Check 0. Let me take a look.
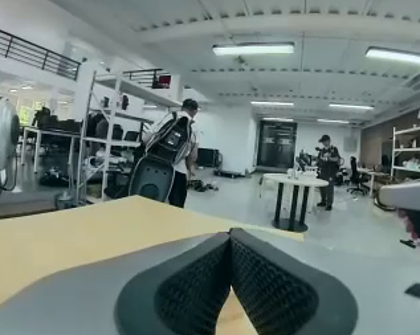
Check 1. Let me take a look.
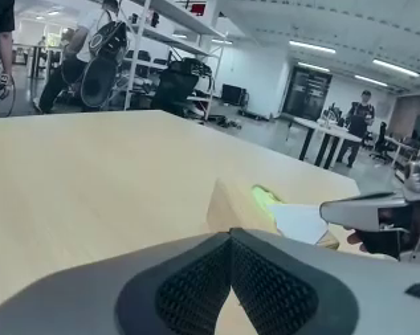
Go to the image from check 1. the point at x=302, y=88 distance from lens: 4.72 metres
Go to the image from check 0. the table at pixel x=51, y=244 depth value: 0.55 metres
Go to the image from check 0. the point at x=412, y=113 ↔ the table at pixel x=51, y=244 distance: 7.17 metres
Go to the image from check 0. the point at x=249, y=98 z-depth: 5.24 metres
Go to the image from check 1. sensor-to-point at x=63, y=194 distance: 0.30 metres
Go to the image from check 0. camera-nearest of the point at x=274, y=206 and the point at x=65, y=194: The point at x=65, y=194
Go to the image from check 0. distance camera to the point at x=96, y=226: 0.75 metres
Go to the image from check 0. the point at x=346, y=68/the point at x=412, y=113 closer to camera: The point at x=346, y=68
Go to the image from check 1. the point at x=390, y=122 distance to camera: 4.53 metres
